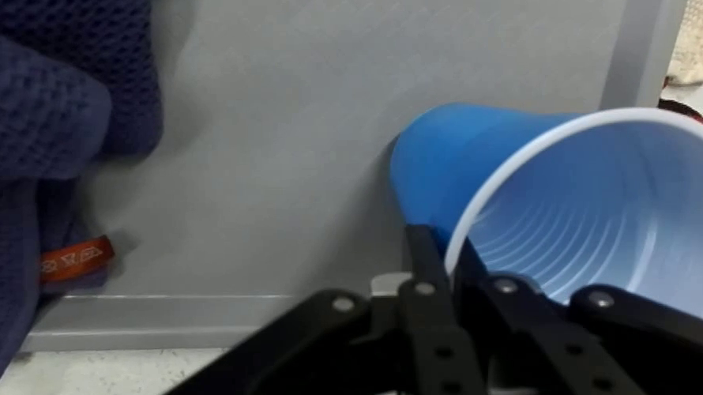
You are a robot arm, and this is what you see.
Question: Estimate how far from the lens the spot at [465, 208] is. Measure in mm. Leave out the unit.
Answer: 146

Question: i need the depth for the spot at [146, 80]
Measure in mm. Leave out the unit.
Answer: 209

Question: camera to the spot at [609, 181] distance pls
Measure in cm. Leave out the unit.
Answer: 19.7

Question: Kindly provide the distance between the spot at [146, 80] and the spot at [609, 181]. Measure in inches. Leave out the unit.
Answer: 6.5

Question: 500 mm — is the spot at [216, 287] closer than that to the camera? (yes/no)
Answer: Yes

